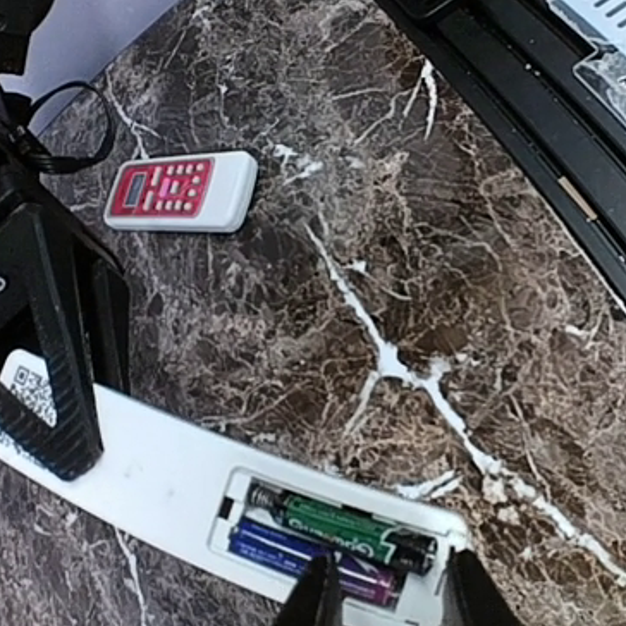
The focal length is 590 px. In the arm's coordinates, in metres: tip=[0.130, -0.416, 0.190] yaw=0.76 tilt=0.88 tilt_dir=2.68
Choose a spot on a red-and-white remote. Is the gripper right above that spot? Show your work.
Red-and-white remote: at (181, 193)
Spot straight below the gripper: (544, 519)
Gap right in the picture ≈ -0.215 m
Gap up in the picture ≈ 0.207 m
Picture right, in the arm's axes = (cos(yaw), sin(yaw)) = (cos(0.76), sin(0.76)) = (0.725, 0.689)
Picture up, in the arm's axes = (-sin(yaw), cos(yaw)) = (-0.689, 0.725)
Move = gap right * picture right + gap up * picture up = -0.215 * (0.725, 0.689) + 0.207 * (-0.689, 0.725) = (-0.298, 0.002) m
New position = tip + move = (0.130, -0.416) + (-0.298, 0.002) = (-0.168, -0.414) m
Distance to move = sqrt((-0.298)^2 + 0.002^2) = 0.298 m
Lined up (within 0.02 m)? 0.298 >= 0.02, so no
